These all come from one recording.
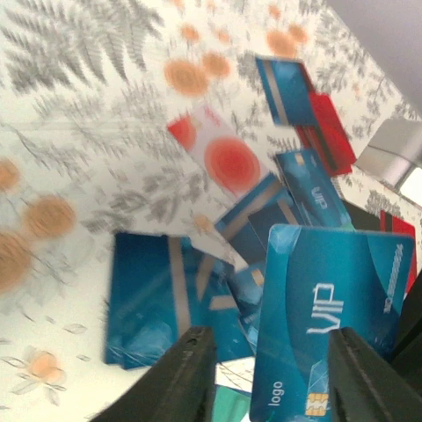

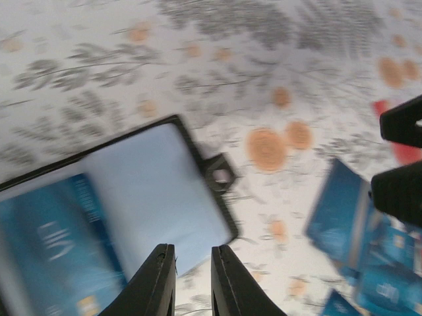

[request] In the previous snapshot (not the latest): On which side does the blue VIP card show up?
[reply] right
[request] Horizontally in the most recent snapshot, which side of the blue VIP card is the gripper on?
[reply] right
